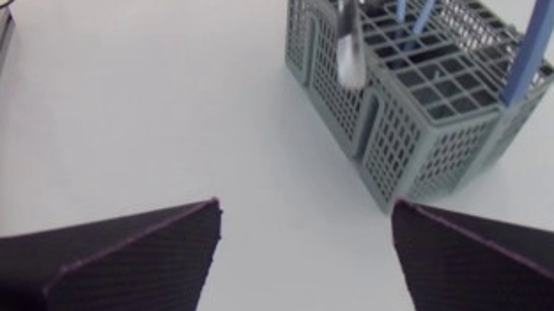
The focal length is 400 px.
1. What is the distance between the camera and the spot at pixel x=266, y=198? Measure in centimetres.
33.0
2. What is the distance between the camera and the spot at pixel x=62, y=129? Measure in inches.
14.4
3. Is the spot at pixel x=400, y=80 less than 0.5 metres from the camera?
Yes.
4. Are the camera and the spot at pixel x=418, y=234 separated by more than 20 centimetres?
No.
